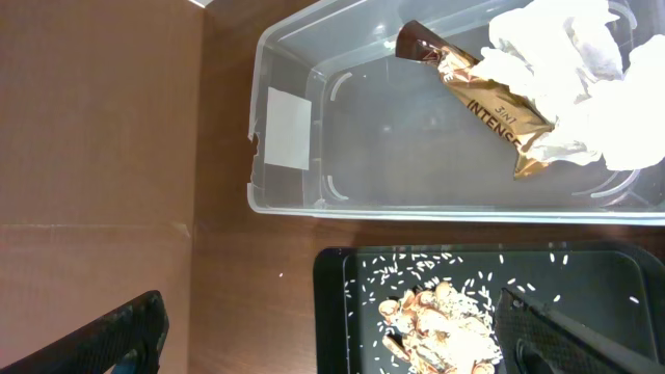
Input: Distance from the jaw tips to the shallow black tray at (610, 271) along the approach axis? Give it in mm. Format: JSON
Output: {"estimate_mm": 113}
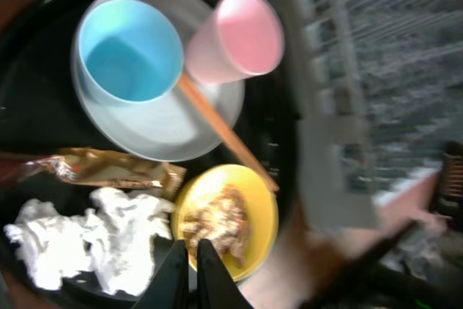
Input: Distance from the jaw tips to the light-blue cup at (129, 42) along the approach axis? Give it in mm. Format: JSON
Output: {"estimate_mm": 204}
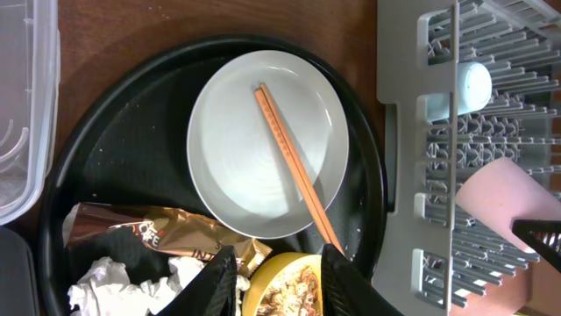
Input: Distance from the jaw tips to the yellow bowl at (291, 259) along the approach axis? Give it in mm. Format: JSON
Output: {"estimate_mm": 135}
